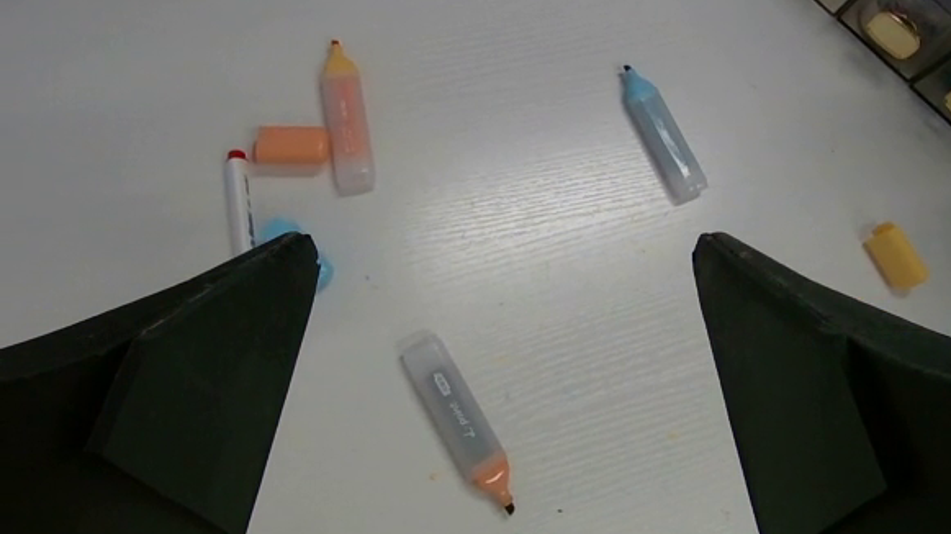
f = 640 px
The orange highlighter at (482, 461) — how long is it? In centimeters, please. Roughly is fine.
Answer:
Roughly 11 cm.
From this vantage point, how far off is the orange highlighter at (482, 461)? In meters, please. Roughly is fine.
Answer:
About 0.34 m from the camera.
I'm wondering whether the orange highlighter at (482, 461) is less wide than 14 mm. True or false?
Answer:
false
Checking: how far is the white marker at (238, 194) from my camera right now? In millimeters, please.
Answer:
Somewhere near 369 mm.
